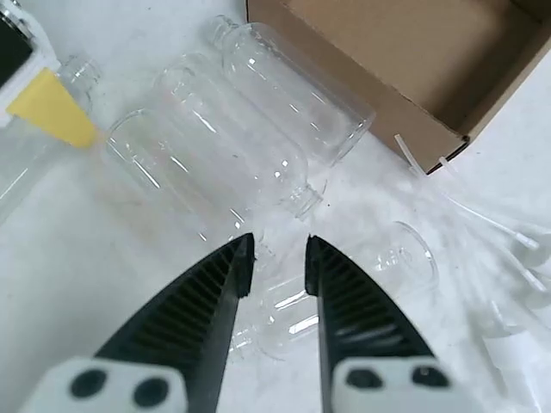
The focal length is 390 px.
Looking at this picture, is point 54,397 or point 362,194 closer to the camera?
point 54,397

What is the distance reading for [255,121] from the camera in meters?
0.269

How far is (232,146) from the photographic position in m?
0.264

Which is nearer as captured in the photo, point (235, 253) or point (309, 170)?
point (235, 253)

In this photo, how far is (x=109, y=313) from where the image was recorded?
231 millimetres

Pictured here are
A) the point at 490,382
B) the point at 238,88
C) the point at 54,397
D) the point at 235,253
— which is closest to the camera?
the point at 54,397

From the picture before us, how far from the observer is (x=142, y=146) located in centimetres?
26.4

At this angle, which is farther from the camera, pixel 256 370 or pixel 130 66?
pixel 130 66

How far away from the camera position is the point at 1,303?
0.763 feet

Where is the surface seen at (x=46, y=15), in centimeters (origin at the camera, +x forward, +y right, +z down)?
(29.6, -18.2, -14.6)

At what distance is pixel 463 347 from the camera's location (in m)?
0.225

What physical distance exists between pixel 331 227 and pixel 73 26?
0.245 m

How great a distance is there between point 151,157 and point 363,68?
0.148m

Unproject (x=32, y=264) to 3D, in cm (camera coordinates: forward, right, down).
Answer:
(24.0, -15.6, 3.6)

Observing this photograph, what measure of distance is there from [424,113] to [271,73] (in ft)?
0.375

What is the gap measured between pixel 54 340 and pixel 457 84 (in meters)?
0.305

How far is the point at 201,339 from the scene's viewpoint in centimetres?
9.1

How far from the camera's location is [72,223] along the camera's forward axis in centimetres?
24.8

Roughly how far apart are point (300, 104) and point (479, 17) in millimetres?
155

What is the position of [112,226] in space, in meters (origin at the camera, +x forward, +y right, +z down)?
(0.247, -0.110, 0.013)

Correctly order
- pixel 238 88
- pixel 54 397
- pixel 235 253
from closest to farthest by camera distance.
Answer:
pixel 54 397 → pixel 235 253 → pixel 238 88

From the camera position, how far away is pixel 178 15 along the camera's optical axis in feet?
0.968

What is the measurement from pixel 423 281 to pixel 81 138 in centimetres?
22.0
